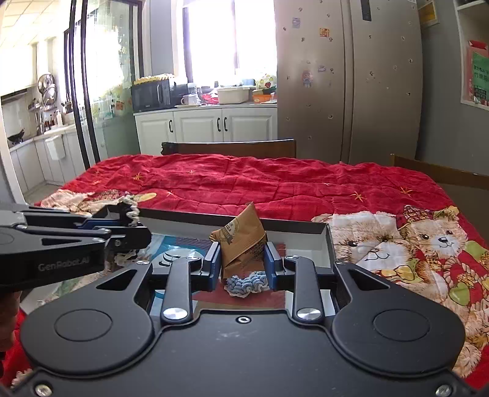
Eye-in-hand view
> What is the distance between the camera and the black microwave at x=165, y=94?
177.1 centimeters
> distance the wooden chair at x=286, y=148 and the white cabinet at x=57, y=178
330.1 centimeters
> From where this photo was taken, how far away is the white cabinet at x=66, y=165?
225.1 centimeters
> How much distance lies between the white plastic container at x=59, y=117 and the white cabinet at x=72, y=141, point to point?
118.6 centimeters
